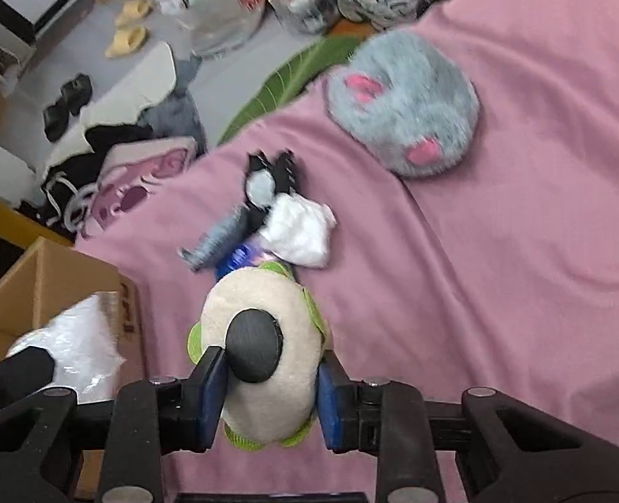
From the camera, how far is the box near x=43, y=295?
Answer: 30.1 centimeters
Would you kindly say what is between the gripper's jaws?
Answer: A cream and green plush toy with a black oval
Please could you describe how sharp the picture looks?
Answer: Slightly soft and blurry
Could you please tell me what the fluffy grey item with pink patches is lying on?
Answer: A pink cloth
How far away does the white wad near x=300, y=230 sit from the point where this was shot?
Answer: 30.0 centimeters
